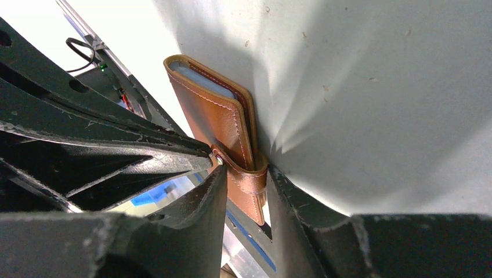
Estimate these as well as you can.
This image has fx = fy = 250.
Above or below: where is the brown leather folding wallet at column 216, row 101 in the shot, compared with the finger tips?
above
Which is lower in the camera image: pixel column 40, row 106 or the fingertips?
the fingertips
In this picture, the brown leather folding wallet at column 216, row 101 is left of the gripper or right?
left
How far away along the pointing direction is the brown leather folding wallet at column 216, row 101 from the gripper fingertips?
~0.5 in
